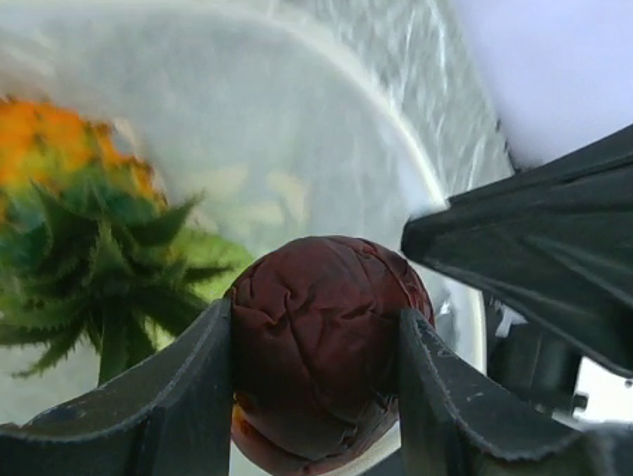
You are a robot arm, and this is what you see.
**Question:** What's the depth to the large red fruit? Reply in plain English.
**Answer:** The depth at the large red fruit is 133 millimeters.

**Question:** Quick question, how long is the large red fruit? Reply in plain English.
**Answer:** The estimate for the length of the large red fruit is 58 millimeters.

**Question:** Not the length, the width: how wide is the large red fruit? Reply in plain English.
**Answer:** To fit around the large red fruit, the fingers should spread 31 millimeters.

